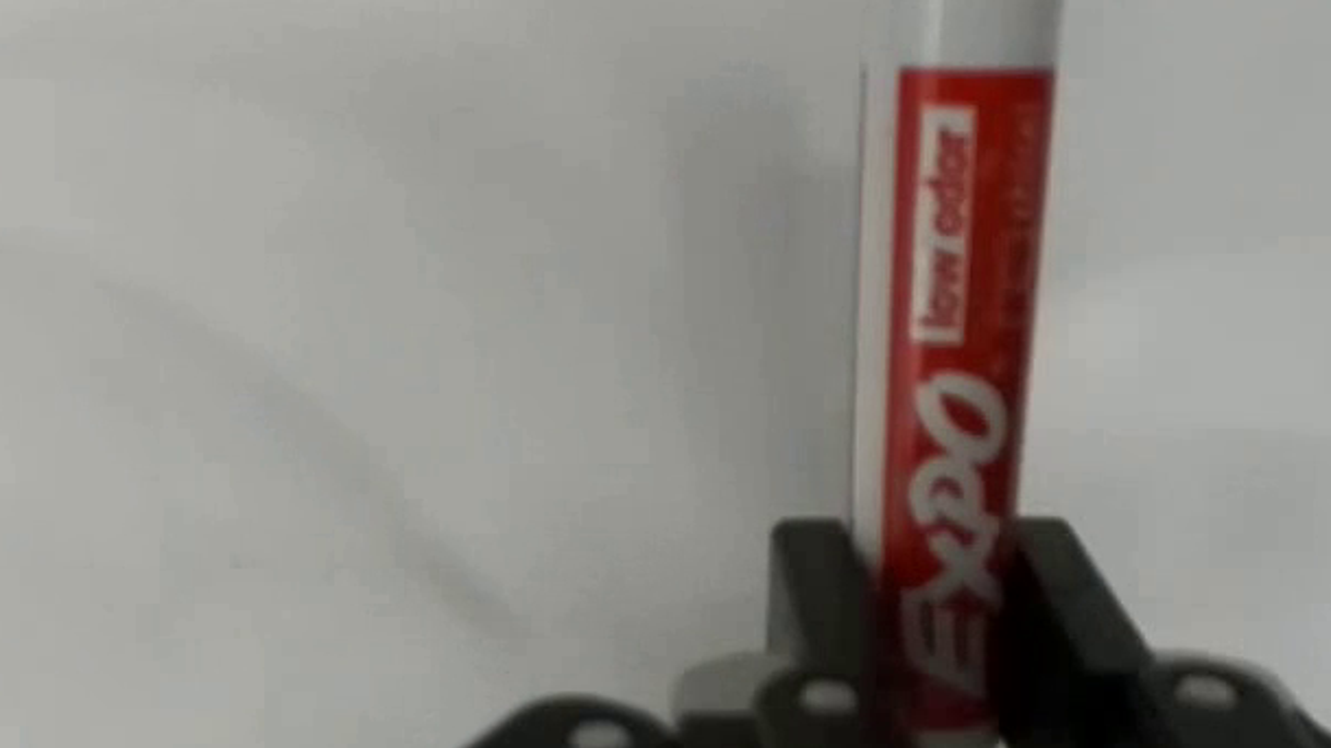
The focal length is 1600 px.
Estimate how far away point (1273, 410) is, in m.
0.245
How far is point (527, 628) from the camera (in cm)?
25.3
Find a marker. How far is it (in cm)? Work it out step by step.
Position in the image: (969, 230)
Edges: (857, 344), (1029, 357)
Span in pixels = sqrt((1029 - 857)^2 + (357 - 344)^2) = 172 px
Physical span: about 1.6 cm
Distance from the camera = focal length * physical span / span in pixels = 1600 * 1.6 / 172 = 14.9 cm
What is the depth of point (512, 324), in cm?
23.6
